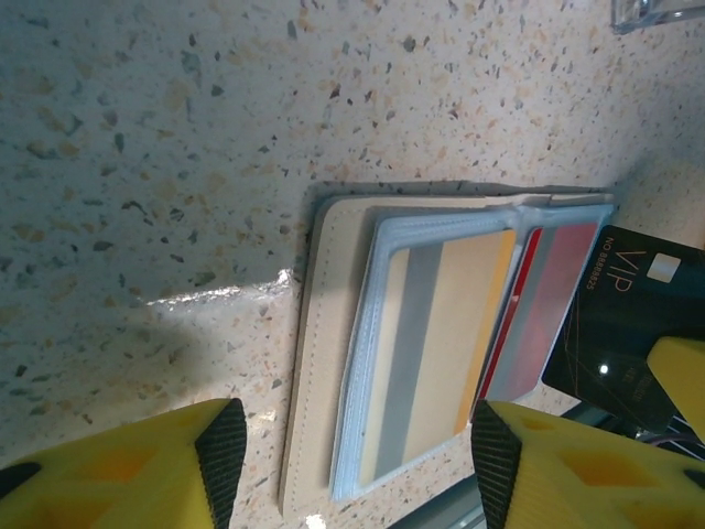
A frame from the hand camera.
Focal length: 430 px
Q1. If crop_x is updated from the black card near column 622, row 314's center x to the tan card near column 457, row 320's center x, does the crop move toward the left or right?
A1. left

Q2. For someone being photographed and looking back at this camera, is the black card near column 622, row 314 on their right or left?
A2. left

